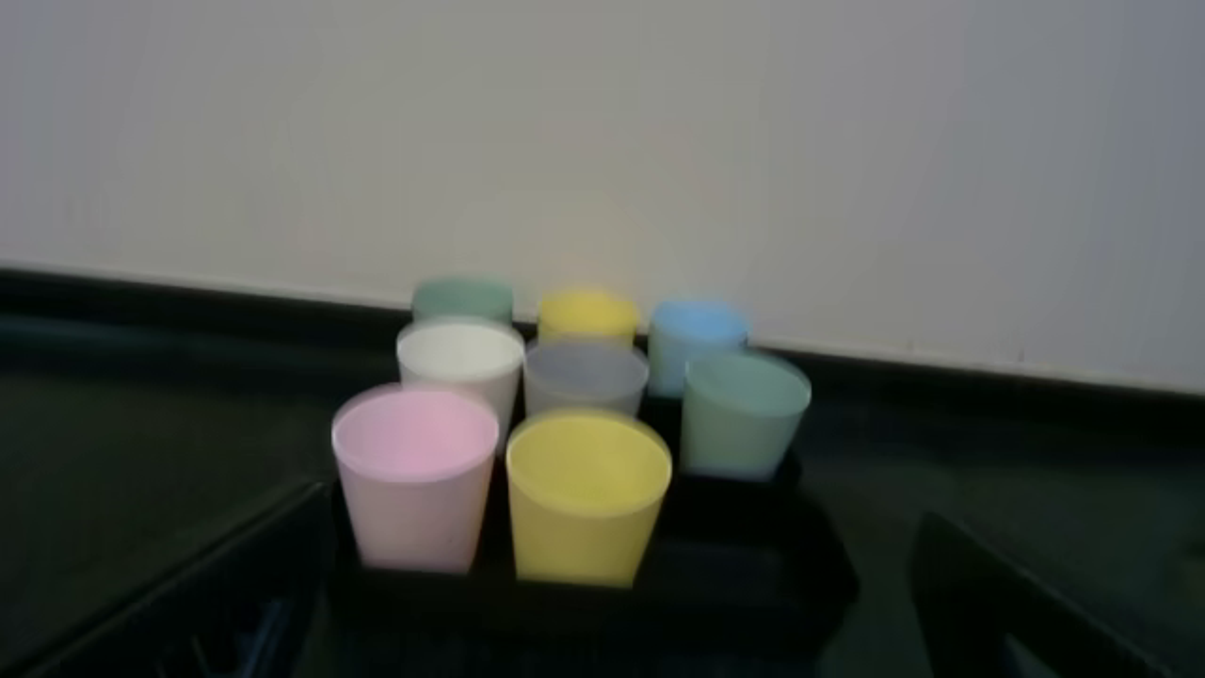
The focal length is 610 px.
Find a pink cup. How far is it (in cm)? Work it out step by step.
Location: (411, 434)
Edge pixels: (399, 568), (420, 388)
Size in the image = √((420 − 399)² + (568 − 388)²) = 181 px
Physical size ≈ 8.5 cm
Distance = focal length × physical size / size in the image = 610 × 8.5 / 181 = 28.6 cm
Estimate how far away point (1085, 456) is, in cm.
50.4
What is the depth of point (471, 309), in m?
0.459
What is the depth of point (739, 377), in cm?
39.2
